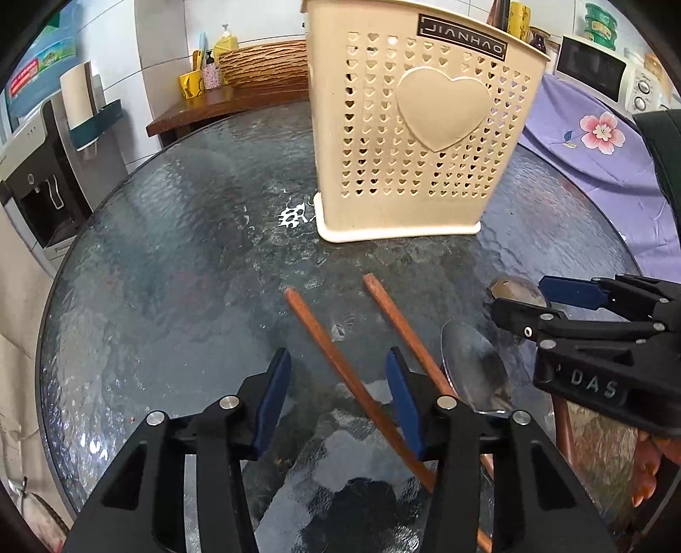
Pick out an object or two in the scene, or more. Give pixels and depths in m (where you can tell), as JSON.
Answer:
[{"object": "steel spoon", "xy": [473, 370], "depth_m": 0.126}, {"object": "wooden shelf", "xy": [221, 106], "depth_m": 0.506}, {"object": "cream perforated utensil holder", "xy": [421, 136], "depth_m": 0.119}, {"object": "water dispenser", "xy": [38, 169]}, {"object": "purple flowered cloth", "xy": [596, 141]}, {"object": "round glass table", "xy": [170, 255]}]

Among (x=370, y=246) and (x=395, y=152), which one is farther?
(x=370, y=246)

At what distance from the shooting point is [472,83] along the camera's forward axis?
9.0cm

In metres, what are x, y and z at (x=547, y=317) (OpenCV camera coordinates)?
(0.095, 0.014, 0.092)

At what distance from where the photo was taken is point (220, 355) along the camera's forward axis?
0.129m

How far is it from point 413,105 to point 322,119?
46 mm

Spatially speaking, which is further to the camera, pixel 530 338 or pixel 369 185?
pixel 369 185

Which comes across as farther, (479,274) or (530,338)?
(479,274)

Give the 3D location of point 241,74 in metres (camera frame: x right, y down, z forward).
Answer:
(-0.266, -0.572, 0.493)

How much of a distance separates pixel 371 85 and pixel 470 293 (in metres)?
0.136

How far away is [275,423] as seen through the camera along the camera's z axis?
8.3 centimetres

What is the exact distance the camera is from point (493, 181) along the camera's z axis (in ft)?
0.494

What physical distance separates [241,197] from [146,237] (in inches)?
3.85

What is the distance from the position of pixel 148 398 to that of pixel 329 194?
16.2cm

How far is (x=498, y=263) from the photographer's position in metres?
0.174

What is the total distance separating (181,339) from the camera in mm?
133

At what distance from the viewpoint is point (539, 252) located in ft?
0.609

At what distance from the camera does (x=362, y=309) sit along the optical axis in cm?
14.9
